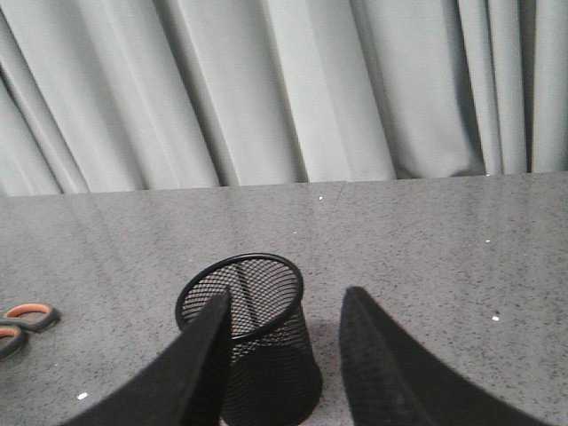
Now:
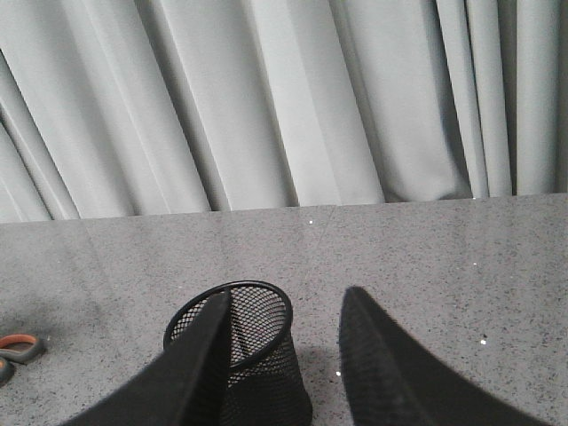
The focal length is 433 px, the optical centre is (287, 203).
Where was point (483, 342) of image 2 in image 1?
[495, 318]
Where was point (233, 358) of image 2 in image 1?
[244, 330]
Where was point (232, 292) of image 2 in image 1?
[243, 264]
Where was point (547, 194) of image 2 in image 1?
[562, 172]
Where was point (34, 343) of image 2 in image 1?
[47, 312]
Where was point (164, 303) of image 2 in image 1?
[175, 276]
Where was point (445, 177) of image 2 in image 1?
[459, 155]
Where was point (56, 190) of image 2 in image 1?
[66, 163]
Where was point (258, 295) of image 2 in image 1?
[269, 267]
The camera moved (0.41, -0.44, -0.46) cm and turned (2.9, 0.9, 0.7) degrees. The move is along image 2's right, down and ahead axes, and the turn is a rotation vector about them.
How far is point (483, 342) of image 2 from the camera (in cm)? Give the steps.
Match in image 1: (495, 318)
Lens distortion: small
Corrected for the turn = (495, 318) rotated by (-2.9, -0.9, -0.7) degrees = (491, 338)
Shift in x = 491 − 483 = 8 px, too small to triangulate
Estimated depth ≈ 36.0 cm
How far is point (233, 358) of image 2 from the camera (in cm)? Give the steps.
Match in image 1: (244, 330)
Lens distortion: small
Corrected for the turn = (244, 330) rotated by (-2.9, -0.9, -0.7) degrees = (238, 355)
Shift in x = 238 − 233 = 5 px, too small to triangulate
Estimated depth ≈ 35.3 cm
